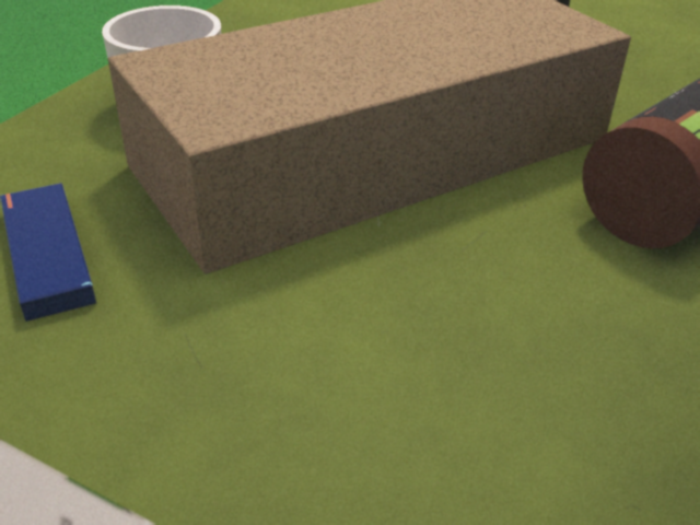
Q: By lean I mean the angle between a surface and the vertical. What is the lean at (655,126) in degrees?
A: 83 deg
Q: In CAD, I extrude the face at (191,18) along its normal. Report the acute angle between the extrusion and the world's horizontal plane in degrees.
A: 1 deg
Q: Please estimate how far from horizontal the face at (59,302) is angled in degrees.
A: 90 deg
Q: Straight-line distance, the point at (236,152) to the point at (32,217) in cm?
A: 11 centimeters
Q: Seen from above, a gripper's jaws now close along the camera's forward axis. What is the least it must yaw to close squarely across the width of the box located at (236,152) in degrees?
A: 31 deg
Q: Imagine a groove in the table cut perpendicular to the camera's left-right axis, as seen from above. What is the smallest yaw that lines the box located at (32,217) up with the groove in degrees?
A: 25 deg
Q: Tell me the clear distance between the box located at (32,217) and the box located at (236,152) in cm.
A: 4 centimeters
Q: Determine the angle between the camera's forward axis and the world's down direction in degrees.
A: 51 deg
